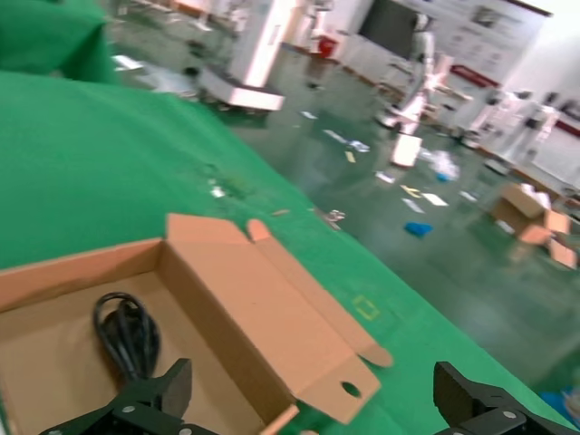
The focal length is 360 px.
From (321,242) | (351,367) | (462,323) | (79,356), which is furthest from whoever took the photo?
(462,323)

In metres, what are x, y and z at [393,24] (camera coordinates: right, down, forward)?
(1.761, -3.376, 6.091)

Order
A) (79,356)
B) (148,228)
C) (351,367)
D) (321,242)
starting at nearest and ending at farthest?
(79,356)
(351,367)
(148,228)
(321,242)

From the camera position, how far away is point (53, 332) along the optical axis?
0.333 m

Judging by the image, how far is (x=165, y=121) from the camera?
0.792m

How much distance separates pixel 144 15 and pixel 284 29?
3.069 meters

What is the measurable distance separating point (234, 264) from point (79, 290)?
0.597 ft

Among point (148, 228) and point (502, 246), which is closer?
point (148, 228)

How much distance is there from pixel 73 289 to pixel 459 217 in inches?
145.57

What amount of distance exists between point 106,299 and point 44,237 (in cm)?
13.3

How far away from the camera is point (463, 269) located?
2664 mm

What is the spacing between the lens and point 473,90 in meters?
5.823

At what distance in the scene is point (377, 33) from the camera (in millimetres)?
6268

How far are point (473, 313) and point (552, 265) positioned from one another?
203.1 cm

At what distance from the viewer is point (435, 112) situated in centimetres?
614.5

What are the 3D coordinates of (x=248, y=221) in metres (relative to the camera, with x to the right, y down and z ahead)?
(-0.073, 0.003, 0.599)

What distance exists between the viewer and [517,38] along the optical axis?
17.681 ft

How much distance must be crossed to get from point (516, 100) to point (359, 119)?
2.669 metres

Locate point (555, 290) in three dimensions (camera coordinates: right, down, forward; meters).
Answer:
(2.329, 0.624, 3.107)

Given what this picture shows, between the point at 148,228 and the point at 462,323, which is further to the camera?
the point at 462,323

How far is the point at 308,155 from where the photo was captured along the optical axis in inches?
126.94

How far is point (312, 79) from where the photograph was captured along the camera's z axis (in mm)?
5942

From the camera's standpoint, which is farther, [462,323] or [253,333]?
[462,323]
